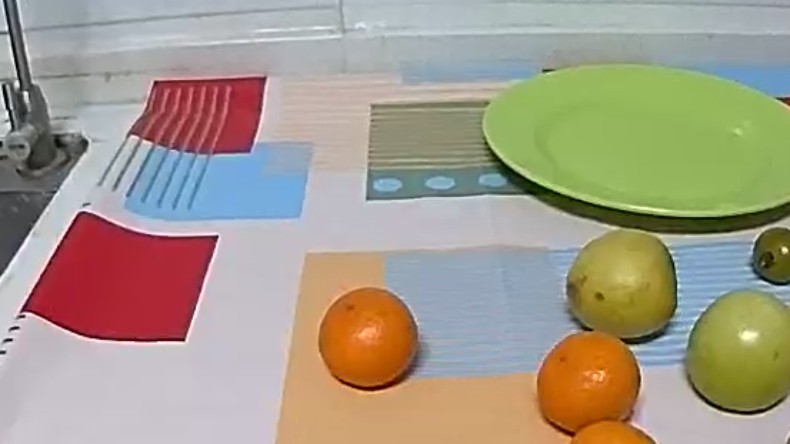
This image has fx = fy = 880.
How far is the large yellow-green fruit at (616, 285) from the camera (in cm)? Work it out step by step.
Real size ≈ 4.8 cm
Edge pixels: (566, 285), (676, 285)
Size in the image = 676 - 566 = 110 px
Depth = focal length * real size / size in the image = 880 * 4.8 / 110 = 38.4 cm
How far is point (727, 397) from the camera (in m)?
0.328
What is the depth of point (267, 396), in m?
0.360
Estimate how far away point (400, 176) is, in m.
0.531
